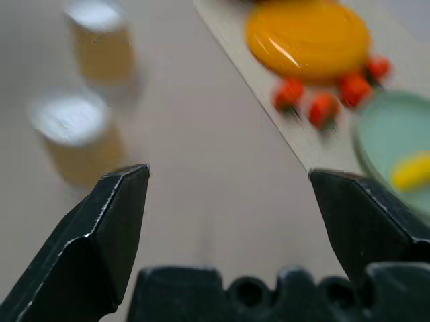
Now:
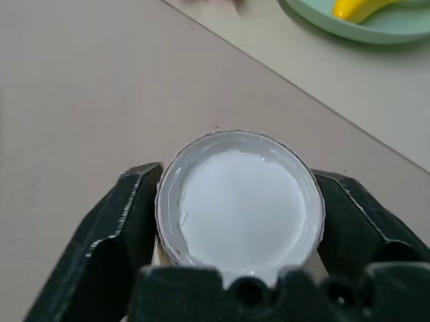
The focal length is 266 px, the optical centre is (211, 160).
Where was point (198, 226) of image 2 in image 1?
out of view
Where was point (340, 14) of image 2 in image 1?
[398, 177]
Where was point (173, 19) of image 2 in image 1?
[270, 129]
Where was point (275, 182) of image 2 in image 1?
out of view
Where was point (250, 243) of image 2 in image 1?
out of view
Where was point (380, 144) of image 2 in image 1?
hidden
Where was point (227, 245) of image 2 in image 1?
out of view
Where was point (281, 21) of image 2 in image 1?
[350, 157]
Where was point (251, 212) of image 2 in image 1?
out of view
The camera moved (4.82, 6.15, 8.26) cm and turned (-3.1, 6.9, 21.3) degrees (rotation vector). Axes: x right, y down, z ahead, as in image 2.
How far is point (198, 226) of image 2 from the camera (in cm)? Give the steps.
Same point in image 1: out of view, so can't triangulate
Estimated depth ≈ 7.7 cm
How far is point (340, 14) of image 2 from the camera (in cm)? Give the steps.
Same point in image 1: (398, 177)
Lens distortion: small
Corrected for the turn = (398, 177) rotated by (3.1, -6.9, -21.3) degrees = (346, 103)
Parallax in y = 103 - 14 = 89 px
Pixels from centre = 103 - 160 = -57 px
Depth = (focal length · move down - pixels from centre · move ahead) / parallax = (266 · 6.15 - (-57) · 8.26) / 89 = (1635.9 - (-470.82)) / 89 = 2106.72 / 89 = 23.7 cm
